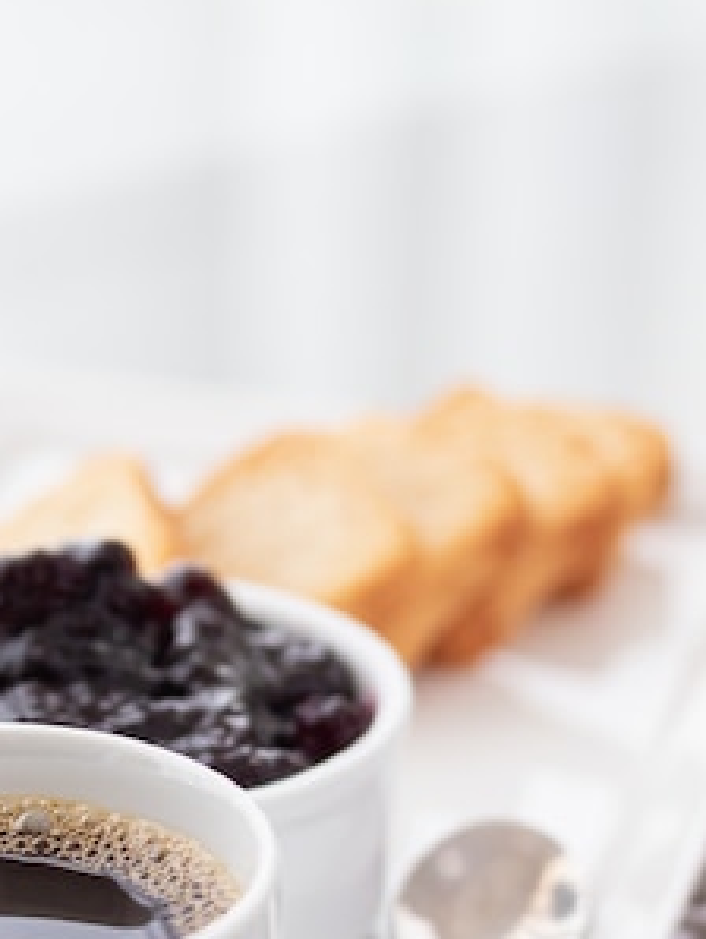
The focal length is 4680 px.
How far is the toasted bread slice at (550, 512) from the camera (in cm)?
79.9
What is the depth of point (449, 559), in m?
0.77
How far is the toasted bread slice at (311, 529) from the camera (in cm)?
76.7
